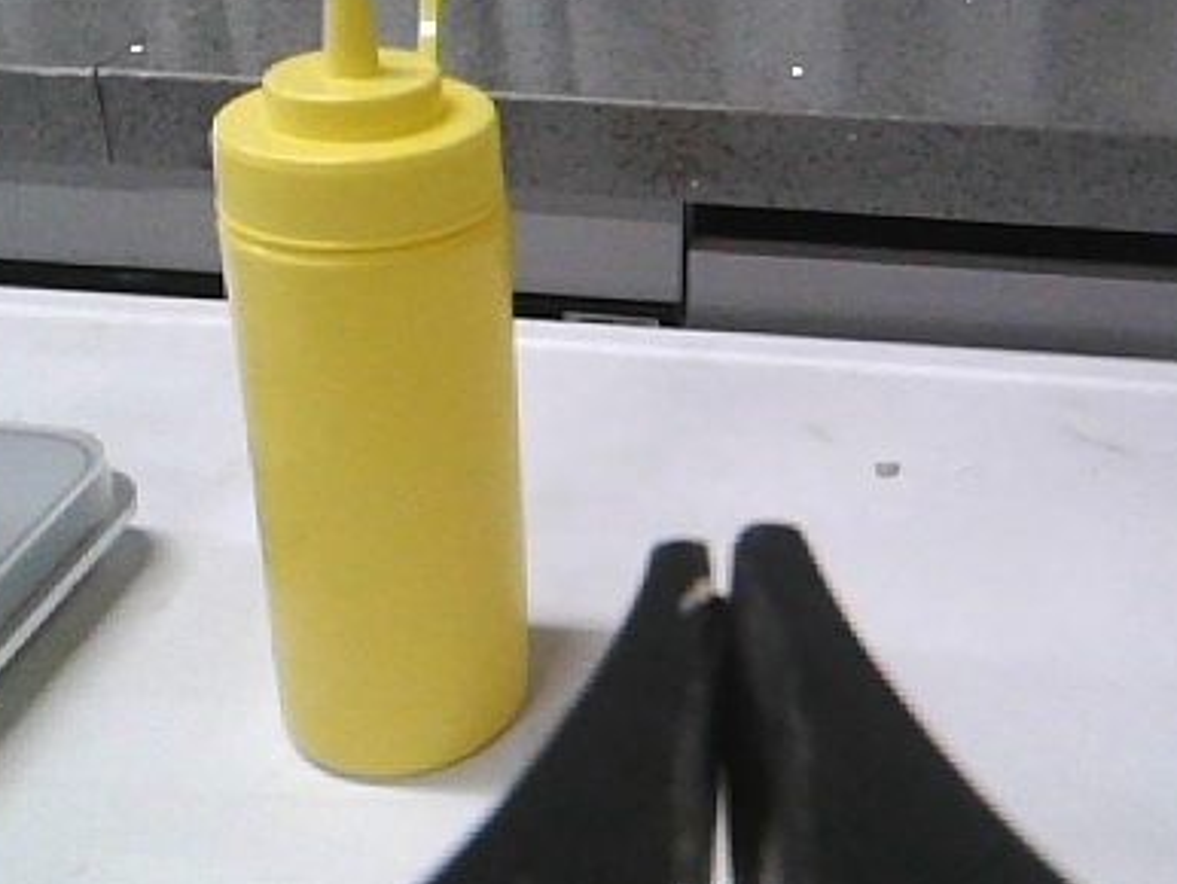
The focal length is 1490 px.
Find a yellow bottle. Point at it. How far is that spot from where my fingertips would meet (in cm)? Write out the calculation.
Where the fingertips would meet: pixel (755, 644), depth ≈ 11.7 cm
Yellow bottle: pixel (358, 172), depth ≈ 29.5 cm
Forward = object depth − fingertip depth = 29.5 − 11.7 = 17.8 cm
Right of the fingertips ≈ -7.7 cm
Down from the fingertips ≈ -4.5 cm
Distance = √(forward² + right² + down²) = √(17.8² + (-7.7)² + (-4.5)²) = 19.9 cm
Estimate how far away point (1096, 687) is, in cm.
39.2
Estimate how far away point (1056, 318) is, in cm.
56.4
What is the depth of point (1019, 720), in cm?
37.9
